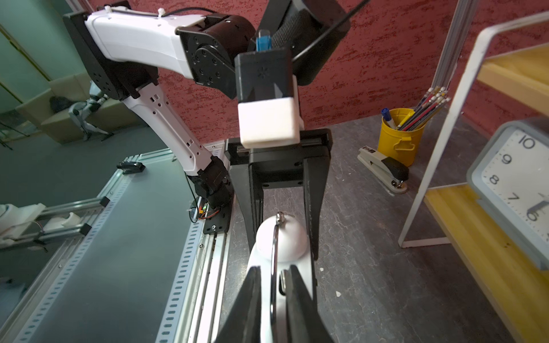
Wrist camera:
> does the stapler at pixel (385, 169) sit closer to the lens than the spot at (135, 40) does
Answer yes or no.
no
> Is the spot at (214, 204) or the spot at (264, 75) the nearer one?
the spot at (264, 75)
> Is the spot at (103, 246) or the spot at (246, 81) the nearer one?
the spot at (246, 81)
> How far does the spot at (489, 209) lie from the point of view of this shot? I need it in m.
approximately 0.244m
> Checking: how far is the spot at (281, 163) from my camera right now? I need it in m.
approximately 0.174m
